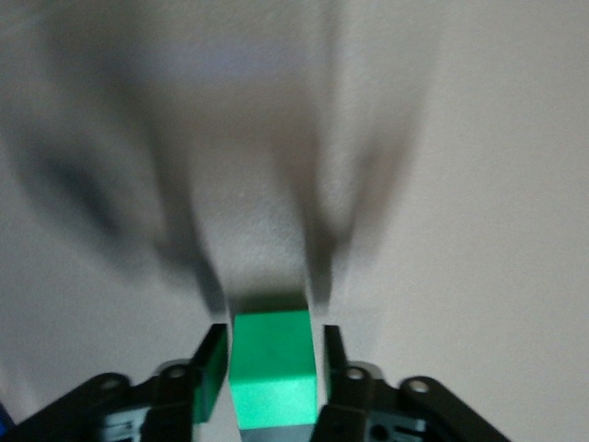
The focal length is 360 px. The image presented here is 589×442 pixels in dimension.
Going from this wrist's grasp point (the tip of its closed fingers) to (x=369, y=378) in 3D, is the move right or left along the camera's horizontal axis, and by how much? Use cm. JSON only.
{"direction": "right", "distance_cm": 3.4}

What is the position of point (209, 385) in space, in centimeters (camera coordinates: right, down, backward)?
(-3.2, 5.8, -12.8)

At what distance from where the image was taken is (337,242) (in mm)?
145

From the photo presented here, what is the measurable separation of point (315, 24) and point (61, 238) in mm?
122

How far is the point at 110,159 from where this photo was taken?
12.2 centimetres

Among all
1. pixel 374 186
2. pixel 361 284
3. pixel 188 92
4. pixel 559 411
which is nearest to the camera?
pixel 188 92

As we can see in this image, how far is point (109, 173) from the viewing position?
12.5 cm

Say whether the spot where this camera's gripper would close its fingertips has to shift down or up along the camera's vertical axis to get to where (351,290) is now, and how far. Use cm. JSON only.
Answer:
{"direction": "up", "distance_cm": 3.3}

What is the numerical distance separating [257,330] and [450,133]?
0.104 meters

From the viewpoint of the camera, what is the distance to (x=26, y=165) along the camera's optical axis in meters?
0.122

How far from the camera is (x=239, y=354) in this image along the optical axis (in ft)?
0.445

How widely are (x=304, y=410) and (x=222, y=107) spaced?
0.113 metres

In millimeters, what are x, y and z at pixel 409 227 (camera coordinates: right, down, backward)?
(45, 1, -142)

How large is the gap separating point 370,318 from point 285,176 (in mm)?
83

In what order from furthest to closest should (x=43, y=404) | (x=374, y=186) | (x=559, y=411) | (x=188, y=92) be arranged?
(x=559, y=411) → (x=43, y=404) → (x=374, y=186) → (x=188, y=92)

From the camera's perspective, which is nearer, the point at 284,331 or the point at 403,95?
the point at 403,95

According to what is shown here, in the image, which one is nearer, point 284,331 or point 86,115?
point 86,115

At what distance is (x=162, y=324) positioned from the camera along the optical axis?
0.166m

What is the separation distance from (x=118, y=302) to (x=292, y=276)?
7.8 cm

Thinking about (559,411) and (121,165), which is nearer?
(121,165)

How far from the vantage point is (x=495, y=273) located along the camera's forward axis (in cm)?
15.7

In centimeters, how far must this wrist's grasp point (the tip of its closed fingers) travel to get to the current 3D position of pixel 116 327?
7.6

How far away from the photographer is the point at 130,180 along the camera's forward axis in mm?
127

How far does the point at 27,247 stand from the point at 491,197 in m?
0.183

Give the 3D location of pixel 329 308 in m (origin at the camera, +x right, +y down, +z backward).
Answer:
(0.015, 0.039, -0.164)

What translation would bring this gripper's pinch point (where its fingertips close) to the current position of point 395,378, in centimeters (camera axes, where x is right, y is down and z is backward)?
(6.4, 2.1, -3.0)

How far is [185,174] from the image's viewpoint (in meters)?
0.126
